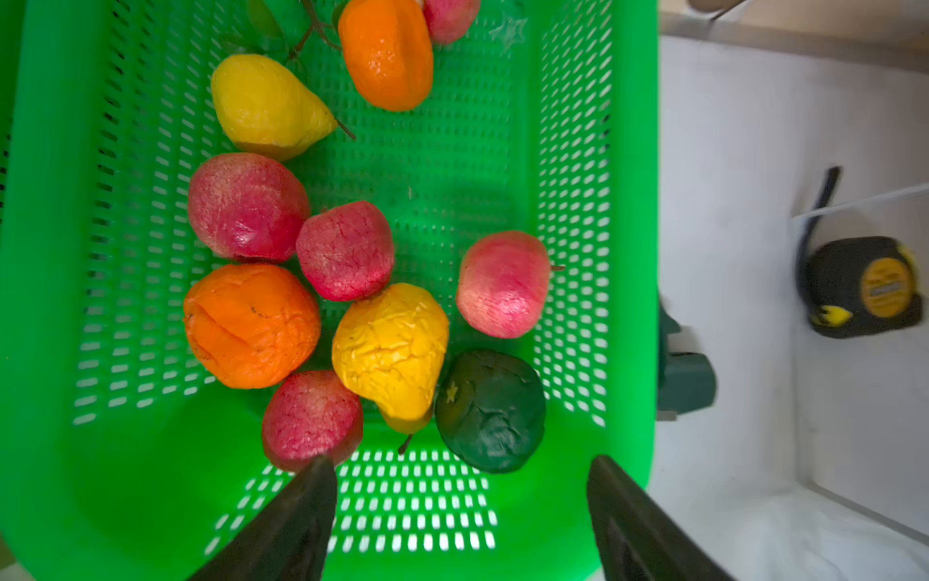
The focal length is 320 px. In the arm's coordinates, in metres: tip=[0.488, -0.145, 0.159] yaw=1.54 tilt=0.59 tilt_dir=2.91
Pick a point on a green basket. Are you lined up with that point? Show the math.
Green basket: at (629, 201)
Spot straight below the gripper: (438, 404)
Error right in the image ~ 0.085 m
Error up in the image ~ 0.096 m
Image right, in the arm's axes = (cos(yaw), sin(yaw)) = (cos(1.54), sin(1.54)) = (0.031, 1.000)
Image up, in the arm's axes = (-sin(yaw), cos(yaw)) = (-1.000, 0.031)
Move = error right * image right + error up * image up = 0.085 * (0.031, 1.000) + 0.096 * (-1.000, 0.031) = (-0.093, 0.088) m
Target = tip + move = (0.488, -0.145) + (-0.093, 0.088) = (0.395, -0.057) m
Length of the move = sqrt((-0.093)**2 + 0.088**2) = 0.128 m
Lined up (within 0.02 m)? 0.128 >= 0.02, so no
